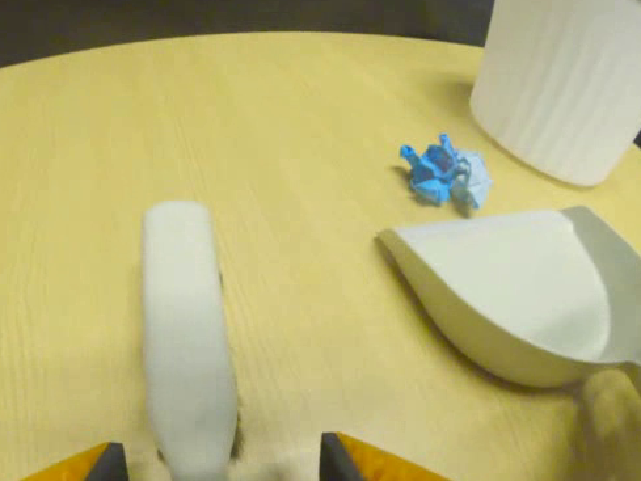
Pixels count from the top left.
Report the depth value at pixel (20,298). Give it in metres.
0.208 m
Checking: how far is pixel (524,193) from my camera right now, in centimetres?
37.5 cm
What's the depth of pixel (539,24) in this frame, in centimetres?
30.6 cm
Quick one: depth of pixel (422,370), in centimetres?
22.9 cm
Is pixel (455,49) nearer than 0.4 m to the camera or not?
nope
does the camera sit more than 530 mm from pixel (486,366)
nope
